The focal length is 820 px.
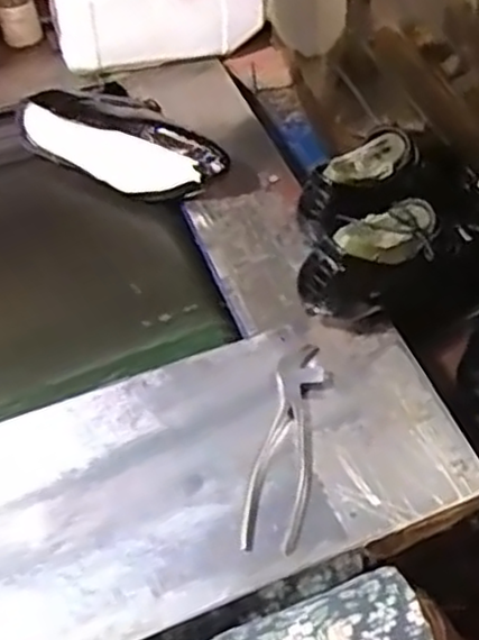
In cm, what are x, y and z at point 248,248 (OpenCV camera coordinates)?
(1.0, -7.5, 85.7)

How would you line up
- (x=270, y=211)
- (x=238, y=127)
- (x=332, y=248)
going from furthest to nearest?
(x=238, y=127) → (x=270, y=211) → (x=332, y=248)

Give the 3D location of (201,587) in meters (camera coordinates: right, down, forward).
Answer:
(-0.027, 0.198, 0.630)

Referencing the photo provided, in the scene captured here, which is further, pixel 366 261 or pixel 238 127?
pixel 238 127

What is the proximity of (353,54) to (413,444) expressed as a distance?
490mm

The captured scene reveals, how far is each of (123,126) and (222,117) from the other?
0.909 feet

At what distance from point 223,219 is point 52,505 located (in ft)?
1.22

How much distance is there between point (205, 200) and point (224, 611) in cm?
44.2

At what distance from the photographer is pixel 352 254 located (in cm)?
70.7

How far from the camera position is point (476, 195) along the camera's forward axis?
3.152ft

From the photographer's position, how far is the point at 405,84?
0.97m

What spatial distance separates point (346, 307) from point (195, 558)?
0.25m

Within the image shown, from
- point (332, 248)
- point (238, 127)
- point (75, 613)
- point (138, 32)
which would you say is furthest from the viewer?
point (238, 127)

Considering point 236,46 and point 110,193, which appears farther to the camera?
point 236,46

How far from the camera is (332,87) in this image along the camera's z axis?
1019 mm

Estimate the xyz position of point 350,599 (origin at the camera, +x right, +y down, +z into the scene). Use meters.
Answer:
(0.078, 0.193, 0.577)

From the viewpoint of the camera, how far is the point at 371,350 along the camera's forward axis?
758mm

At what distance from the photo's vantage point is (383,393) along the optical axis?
0.73 m

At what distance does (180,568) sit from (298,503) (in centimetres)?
10.5

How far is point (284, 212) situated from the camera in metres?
0.88

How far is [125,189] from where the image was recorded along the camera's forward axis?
0.93 m

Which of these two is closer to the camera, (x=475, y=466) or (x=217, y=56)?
(x=475, y=466)

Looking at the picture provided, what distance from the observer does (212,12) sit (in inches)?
40.08
